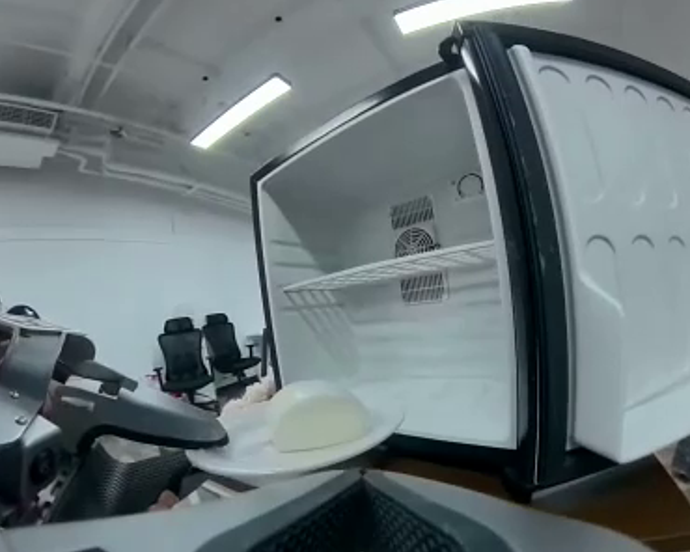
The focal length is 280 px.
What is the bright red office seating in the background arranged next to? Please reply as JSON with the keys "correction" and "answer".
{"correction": "The office chairs are black, not bright red.", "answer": "The two chairs stand side by side near a pale wall."}
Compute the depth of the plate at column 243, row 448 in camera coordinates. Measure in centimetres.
16.8cm
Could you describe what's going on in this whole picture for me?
A gripper is near a white plate carrying a pale, rounded item, in front of a small open fridge with a bare wire shelf. Behind it is a plain room with two black office chairs, a pale wall and long ceiling lights. The view looks tilted and curved, as if through a wide-angle lens.
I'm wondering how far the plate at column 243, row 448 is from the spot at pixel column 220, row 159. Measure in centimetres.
478.3cm
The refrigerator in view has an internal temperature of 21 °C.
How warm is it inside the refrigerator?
It is 21 °C inside the refrigerator.
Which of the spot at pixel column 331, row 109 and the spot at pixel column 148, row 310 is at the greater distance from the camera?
The spot at pixel column 331, row 109
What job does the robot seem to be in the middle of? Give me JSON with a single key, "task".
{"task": "Apparently moving a plate with a pale, rounded item on it into or out of an open fridge"}
